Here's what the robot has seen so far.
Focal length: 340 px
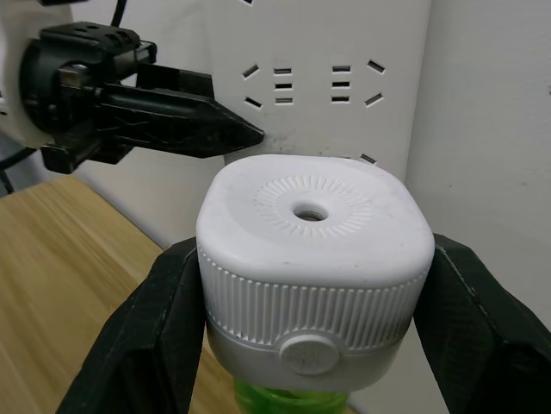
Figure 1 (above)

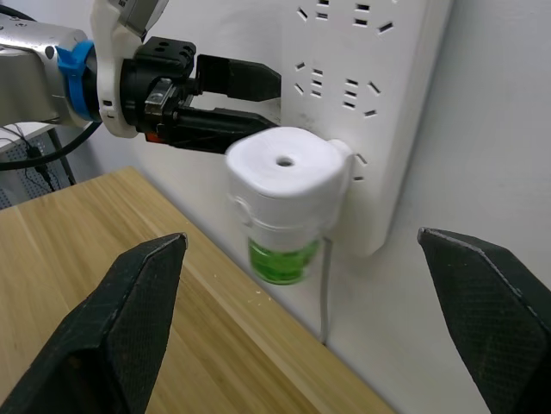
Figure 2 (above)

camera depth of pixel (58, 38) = 20 cm
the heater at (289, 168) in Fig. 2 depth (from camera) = 16 cm
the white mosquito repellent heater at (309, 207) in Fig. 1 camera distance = 9 cm
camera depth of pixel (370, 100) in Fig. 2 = 17 cm
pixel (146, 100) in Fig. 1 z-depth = 14 cm
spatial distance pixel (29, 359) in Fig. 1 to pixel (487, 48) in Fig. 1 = 43 cm
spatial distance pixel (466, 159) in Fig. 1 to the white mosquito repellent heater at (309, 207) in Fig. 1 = 11 cm
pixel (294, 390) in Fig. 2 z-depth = 33 cm
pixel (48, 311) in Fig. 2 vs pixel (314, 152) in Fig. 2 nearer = pixel (314, 152) in Fig. 2
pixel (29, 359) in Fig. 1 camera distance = 32 cm
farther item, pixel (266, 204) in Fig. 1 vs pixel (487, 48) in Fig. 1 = pixel (487, 48) in Fig. 1
